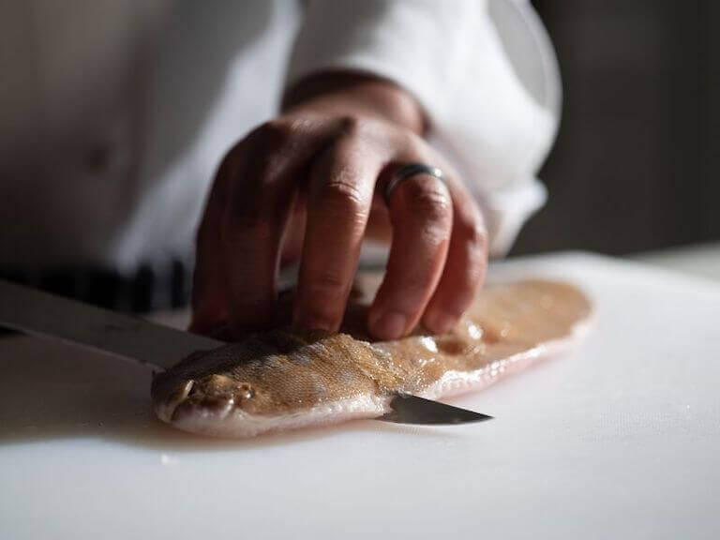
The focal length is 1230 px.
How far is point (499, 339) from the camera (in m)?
0.473
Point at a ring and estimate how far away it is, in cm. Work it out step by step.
Pixel: (409, 174)
Edges: (385, 187), (436, 167)
Apparent span = √((436 - 385)² + (187 - 167)²) = 55 px
Actual span ≈ 2.1 cm
Depth = focal length × actual span / apparent span = 1230 × 2.1 / 55 = 47.0 cm
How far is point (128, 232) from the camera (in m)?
0.609
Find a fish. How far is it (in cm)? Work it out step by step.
Pixel: (365, 366)
Edges: (155, 407), (590, 317)
Apparent span = √((590 - 155)² + (407 - 317)²) = 444 px
Actual span ≈ 15.1 cm
Depth = focal length × actual span / apparent span = 1230 × 15.1 / 444 = 41.8 cm
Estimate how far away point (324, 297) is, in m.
0.430
